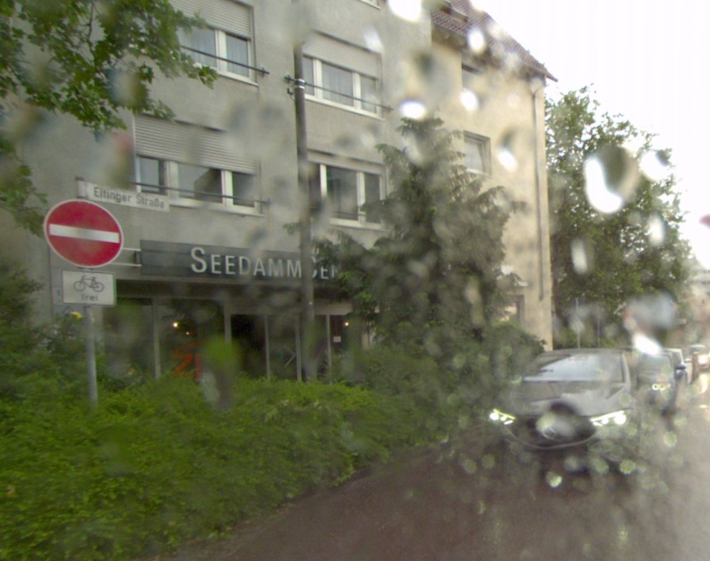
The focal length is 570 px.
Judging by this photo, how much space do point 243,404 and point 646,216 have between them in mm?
27570

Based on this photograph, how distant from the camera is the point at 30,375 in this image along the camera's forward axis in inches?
246

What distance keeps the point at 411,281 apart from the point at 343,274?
127cm

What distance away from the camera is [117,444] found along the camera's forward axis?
5209 mm

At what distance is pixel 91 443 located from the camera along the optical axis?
530cm

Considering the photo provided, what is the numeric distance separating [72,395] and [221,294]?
7909 mm

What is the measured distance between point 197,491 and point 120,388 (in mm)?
2041

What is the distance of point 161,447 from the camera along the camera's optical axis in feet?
18.2

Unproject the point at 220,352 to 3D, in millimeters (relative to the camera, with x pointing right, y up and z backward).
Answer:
(-2940, -1778, -14854)

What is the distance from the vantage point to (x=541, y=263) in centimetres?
2015

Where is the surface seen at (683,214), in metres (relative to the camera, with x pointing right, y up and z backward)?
(19.80, 4.32, -31.32)

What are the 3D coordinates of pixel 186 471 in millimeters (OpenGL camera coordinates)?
(-1362, -1663, -5324)

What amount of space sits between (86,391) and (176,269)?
5.20 m

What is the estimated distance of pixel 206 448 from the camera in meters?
5.56

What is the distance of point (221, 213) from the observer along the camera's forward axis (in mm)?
12368

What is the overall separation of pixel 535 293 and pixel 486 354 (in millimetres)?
10243

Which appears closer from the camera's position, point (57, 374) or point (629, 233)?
point (57, 374)

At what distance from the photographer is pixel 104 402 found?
22.3 ft

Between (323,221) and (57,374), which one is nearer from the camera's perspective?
(57,374)

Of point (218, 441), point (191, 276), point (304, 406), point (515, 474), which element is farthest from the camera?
point (191, 276)

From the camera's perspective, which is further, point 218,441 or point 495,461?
point 495,461

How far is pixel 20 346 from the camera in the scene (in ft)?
21.2

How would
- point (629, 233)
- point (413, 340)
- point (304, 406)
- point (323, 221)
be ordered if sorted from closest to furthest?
point (304, 406) → point (413, 340) → point (323, 221) → point (629, 233)
